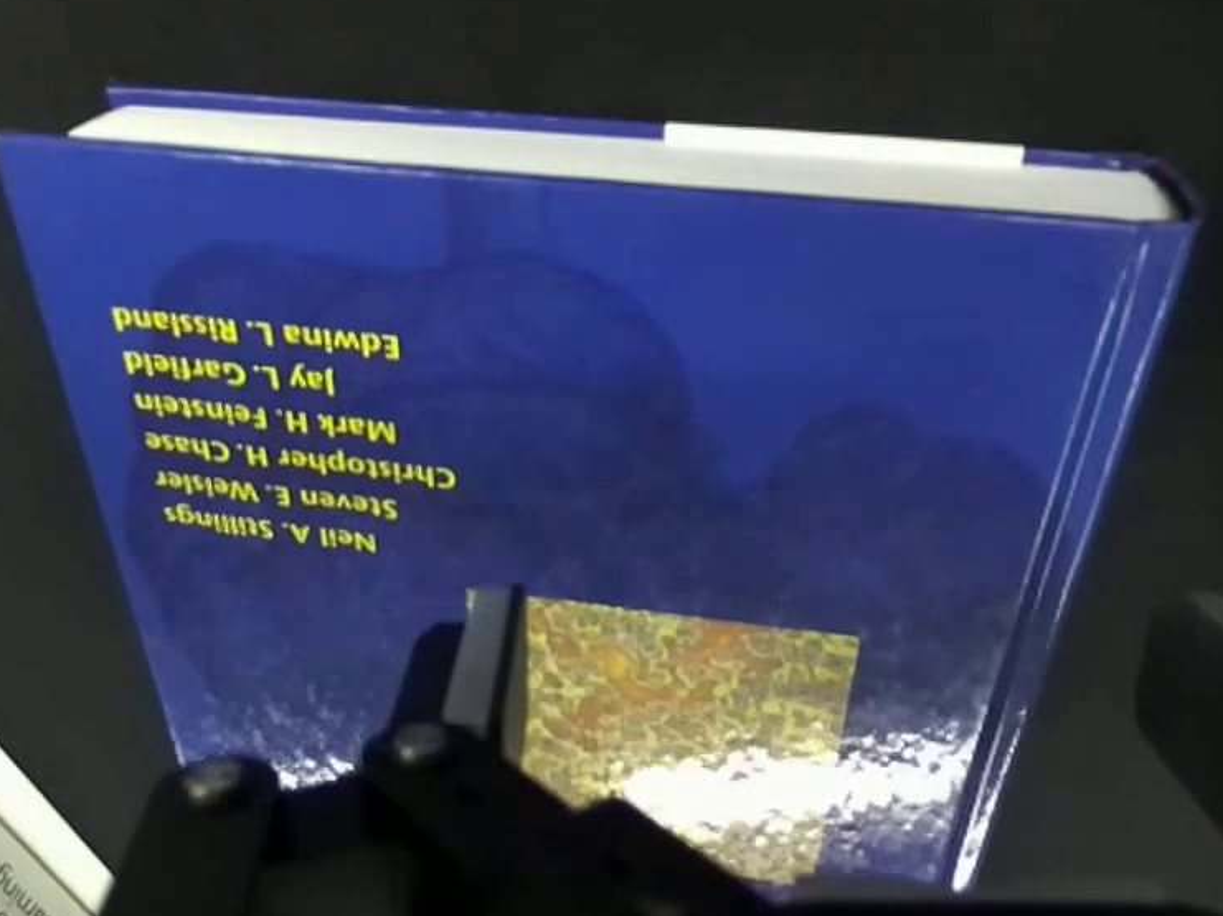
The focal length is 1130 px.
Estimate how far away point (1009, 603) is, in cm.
19.9
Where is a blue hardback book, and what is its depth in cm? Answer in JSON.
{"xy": [700, 377], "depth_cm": 18.4}
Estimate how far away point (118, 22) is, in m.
0.204
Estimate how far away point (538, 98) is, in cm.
19.8
